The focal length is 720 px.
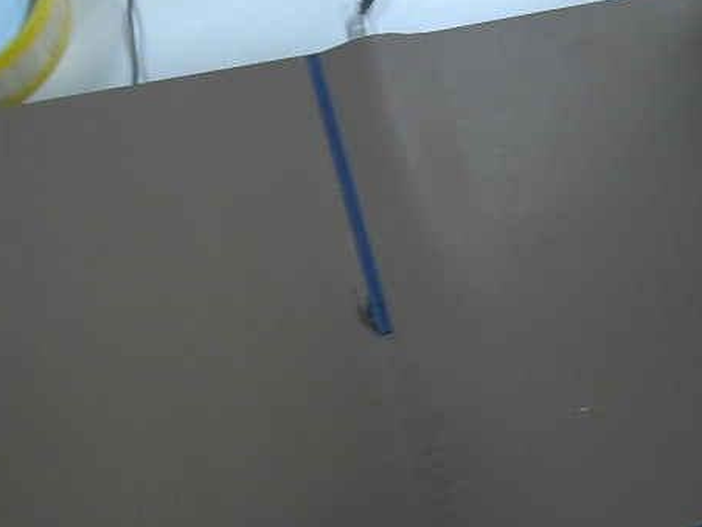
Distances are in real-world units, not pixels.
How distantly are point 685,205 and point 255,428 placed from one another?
352mm

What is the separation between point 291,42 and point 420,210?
0.792 ft

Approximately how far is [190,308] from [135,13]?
0.33m

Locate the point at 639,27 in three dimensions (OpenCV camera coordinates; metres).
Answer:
(0.233, -0.191, 0.582)

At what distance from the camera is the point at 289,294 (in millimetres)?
496

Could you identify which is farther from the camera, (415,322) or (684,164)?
(684,164)

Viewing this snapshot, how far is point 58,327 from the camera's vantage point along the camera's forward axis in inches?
18.77

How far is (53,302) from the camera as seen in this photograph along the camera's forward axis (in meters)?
0.48

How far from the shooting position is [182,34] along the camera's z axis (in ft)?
2.15

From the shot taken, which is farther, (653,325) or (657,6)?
(657,6)

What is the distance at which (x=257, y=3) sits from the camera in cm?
67.4

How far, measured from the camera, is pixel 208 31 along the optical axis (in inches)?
25.92

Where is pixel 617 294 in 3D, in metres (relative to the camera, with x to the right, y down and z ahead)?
(0.188, 0.022, 0.517)

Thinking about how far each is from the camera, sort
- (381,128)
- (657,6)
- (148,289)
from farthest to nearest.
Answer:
(657,6)
(381,128)
(148,289)

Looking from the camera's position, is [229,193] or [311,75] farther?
[311,75]

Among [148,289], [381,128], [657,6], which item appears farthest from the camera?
[657,6]

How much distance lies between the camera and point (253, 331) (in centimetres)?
48.7

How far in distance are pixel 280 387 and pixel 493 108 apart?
26.4cm

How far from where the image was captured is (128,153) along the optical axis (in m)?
0.52

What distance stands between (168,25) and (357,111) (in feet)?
0.77

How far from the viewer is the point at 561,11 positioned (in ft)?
1.91

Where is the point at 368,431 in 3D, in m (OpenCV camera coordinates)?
(0.012, 0.109, 0.476)

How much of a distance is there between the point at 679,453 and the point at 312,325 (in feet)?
0.84
